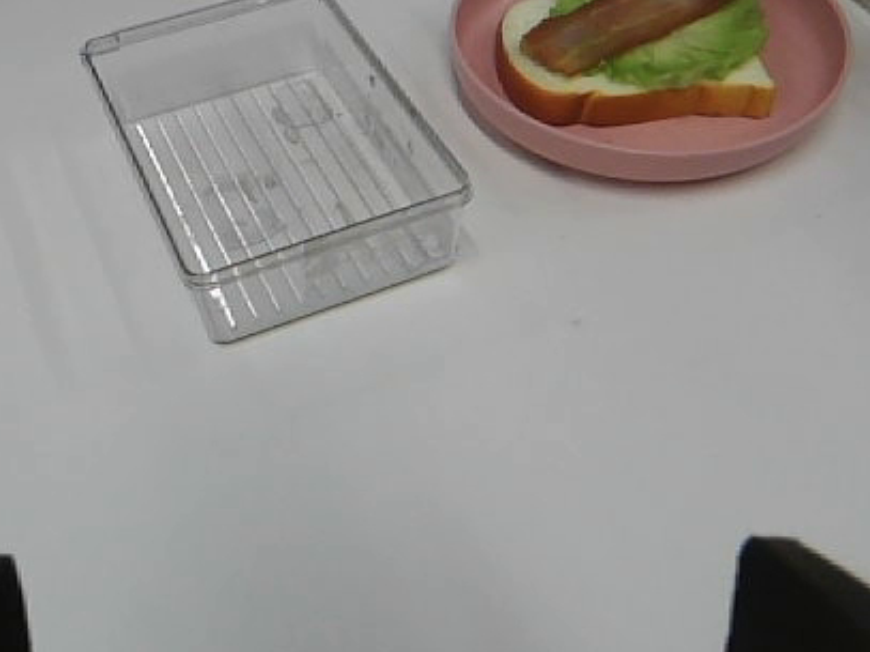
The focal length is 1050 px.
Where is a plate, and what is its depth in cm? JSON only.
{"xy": [806, 56], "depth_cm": 56.5}
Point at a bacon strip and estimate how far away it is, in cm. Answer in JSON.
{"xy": [648, 9], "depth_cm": 56.3}
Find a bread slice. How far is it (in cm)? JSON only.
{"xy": [554, 99], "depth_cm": 54.6}
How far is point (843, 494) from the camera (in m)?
0.408
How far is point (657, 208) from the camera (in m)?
0.518
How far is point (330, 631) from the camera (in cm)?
37.8
